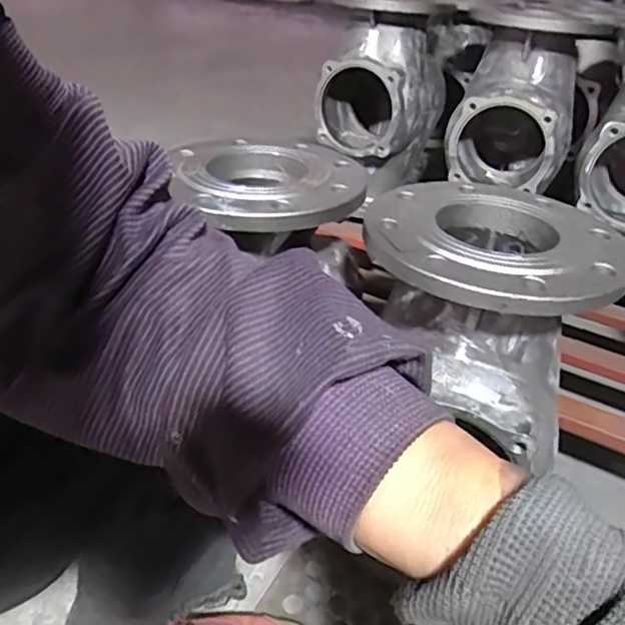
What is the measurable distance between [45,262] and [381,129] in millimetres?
1082

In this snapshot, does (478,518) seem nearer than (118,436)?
Yes

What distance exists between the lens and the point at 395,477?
6.13 inches

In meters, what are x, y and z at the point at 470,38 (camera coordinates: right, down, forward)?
(0.320, -0.555, 1.170)

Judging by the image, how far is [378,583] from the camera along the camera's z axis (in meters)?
0.603

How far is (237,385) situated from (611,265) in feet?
1.195

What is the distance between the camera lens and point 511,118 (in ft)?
3.070

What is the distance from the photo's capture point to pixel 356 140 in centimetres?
111.4

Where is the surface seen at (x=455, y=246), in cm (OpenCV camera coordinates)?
(10.9, -5.0, 44.2)

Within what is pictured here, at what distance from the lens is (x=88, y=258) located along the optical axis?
0.199m

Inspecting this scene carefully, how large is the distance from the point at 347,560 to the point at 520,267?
0.378 m

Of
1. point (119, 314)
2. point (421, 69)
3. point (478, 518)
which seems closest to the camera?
point (478, 518)

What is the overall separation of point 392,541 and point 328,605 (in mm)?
482

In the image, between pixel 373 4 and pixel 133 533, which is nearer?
pixel 133 533

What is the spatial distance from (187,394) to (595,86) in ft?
3.626

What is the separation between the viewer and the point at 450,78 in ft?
3.753

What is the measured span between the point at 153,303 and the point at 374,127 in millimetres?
1093

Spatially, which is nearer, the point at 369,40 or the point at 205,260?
the point at 205,260

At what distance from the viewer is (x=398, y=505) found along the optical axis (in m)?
0.153

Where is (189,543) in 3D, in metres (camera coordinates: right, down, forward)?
(-0.072, 0.135, 0.338)

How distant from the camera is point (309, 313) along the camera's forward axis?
17.7 cm

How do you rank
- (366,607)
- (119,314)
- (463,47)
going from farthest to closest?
(463,47), (366,607), (119,314)

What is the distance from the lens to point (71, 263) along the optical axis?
0.643 ft
